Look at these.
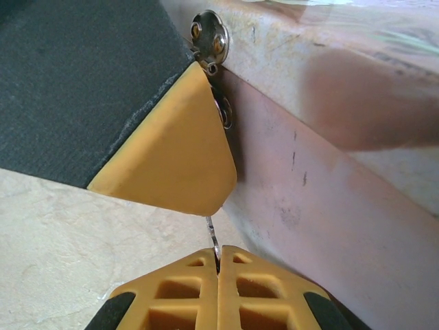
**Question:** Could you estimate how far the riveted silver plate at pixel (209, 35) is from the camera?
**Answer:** The picture puts the riveted silver plate at pixel (209, 35) at a depth of 0.073m.

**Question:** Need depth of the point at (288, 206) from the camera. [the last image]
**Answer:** The point at (288, 206) is at a depth of 0.067m.

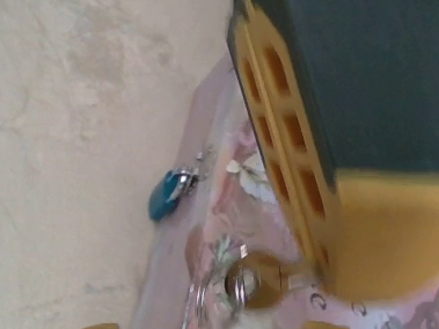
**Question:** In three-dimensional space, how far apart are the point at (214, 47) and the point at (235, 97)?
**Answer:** A string stretched from the point at (214, 47) to the point at (235, 97) would measure 0.147m.

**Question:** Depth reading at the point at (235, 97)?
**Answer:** The camera's distance to the point at (235, 97) comes out to 0.266m.

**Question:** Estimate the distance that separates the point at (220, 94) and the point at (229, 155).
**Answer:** The actual distance between the point at (220, 94) and the point at (229, 155) is close to 0.053m.

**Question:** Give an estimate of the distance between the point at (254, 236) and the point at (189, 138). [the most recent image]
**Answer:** A straight line from the point at (254, 236) to the point at (189, 138) would be 0.107m long.

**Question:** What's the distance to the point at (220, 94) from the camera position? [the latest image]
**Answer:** The depth of the point at (220, 94) is 0.284m.

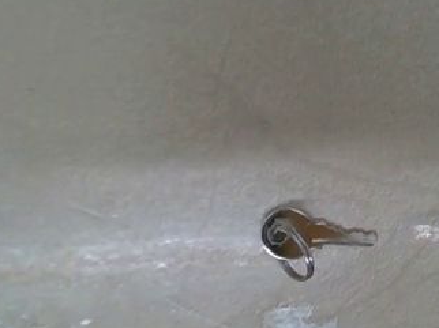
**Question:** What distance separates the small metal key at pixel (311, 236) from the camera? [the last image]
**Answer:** From the lens, the small metal key at pixel (311, 236) is about 0.143m away.

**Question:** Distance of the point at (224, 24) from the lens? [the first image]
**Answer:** The point at (224, 24) appears at a camera distance of 0.068m.

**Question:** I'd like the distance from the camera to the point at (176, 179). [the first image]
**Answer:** The camera's distance to the point at (176, 179) comes out to 0.066m.

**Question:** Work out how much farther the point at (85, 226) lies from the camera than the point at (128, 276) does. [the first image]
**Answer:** The point at (85, 226) is farther from the camera than the point at (128, 276) by 0.035m.

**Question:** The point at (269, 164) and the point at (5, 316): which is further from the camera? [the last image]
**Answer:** Checking the point at (269, 164) against the point at (5, 316), the farther from the camera turns out to be the point at (5, 316).

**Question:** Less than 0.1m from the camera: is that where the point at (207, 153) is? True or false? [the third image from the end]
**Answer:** true

